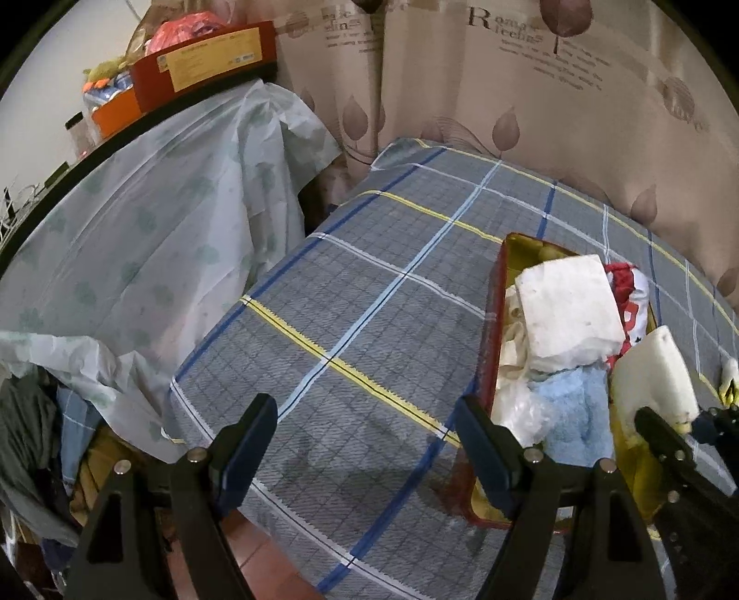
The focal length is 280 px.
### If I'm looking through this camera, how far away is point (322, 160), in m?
0.678 metres.

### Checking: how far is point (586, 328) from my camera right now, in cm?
14.1 centimetres.

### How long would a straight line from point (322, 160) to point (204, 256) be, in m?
0.396 metres.

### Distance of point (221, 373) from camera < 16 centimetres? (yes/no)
No.

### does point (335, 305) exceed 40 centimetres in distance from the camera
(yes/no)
No.

